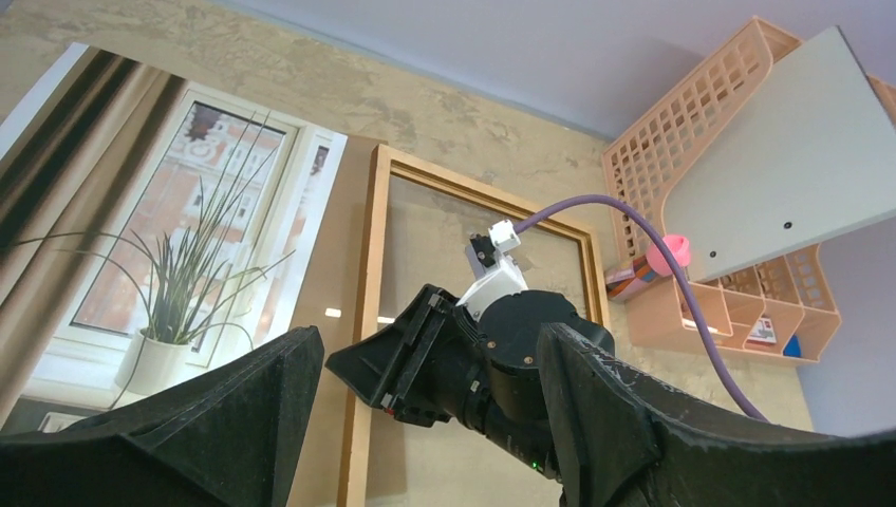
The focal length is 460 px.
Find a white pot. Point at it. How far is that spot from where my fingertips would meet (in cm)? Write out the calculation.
Where the fingertips would meet: at (430, 335), depth: about 14.8 cm
White pot: at (153, 363), depth: about 38.5 cm
Forward = object depth - fingertip depth = 38.5 - 14.8 = 23.7 cm
Right of the fingertips: about -25.0 cm
Down from the fingertips: about 6.6 cm
Straight-line distance = sqrt(forward^2 + right^2 + down^2) = sqrt(23.7^2 + (-25.0)^2 + 6.6^2) = 35.1 cm
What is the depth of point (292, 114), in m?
0.54
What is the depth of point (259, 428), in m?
0.10
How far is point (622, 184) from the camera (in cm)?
68.3
